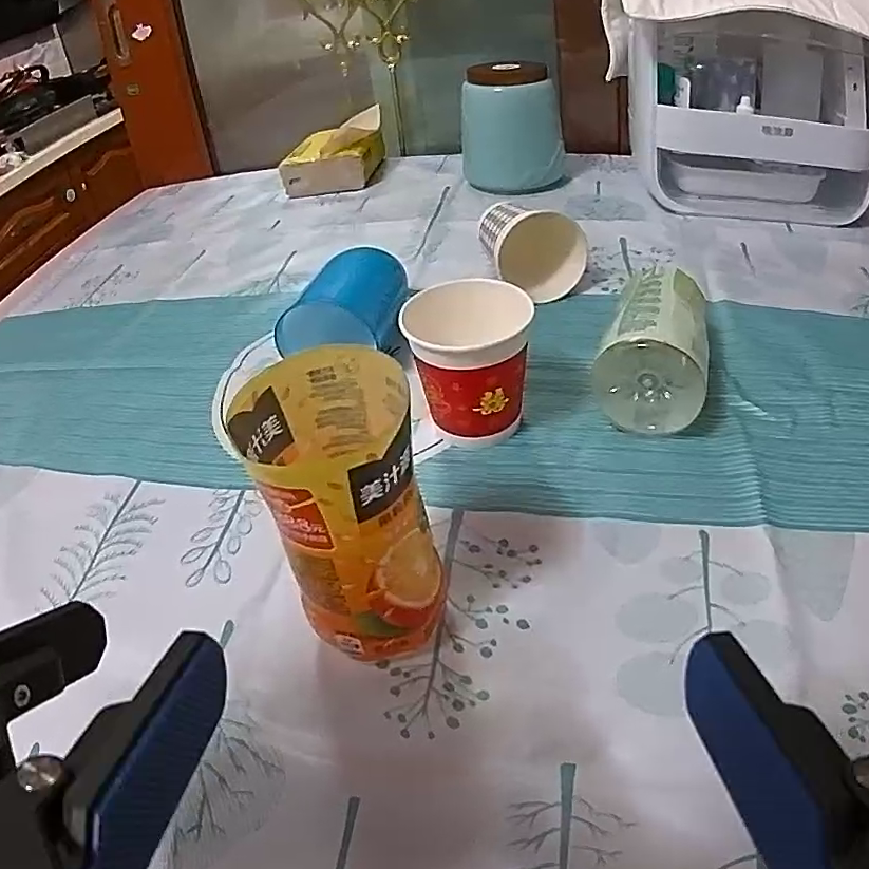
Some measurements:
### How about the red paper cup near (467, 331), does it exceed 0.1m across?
No.

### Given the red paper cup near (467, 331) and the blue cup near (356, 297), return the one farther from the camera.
The blue cup.

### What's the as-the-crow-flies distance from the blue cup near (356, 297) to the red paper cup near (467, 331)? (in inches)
4in.

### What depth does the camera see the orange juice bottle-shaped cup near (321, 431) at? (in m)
0.24m.

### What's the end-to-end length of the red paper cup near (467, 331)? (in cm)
9cm.

